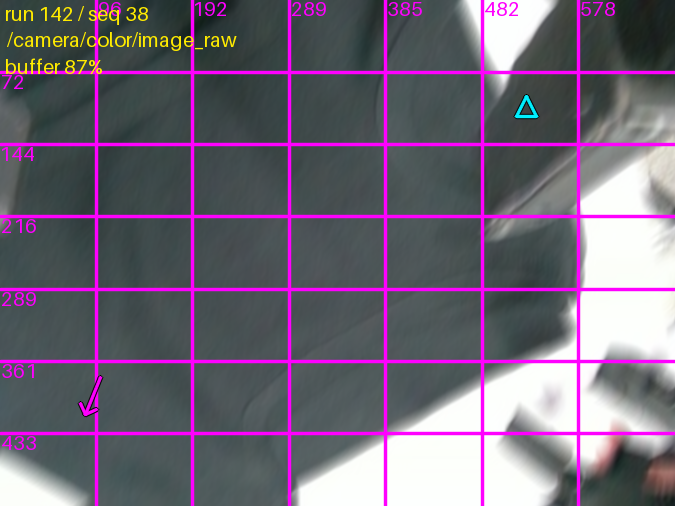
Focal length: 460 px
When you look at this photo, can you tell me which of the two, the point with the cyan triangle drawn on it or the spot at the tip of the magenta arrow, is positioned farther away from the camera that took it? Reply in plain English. My answer is the spot at the tip of the magenta arrow.
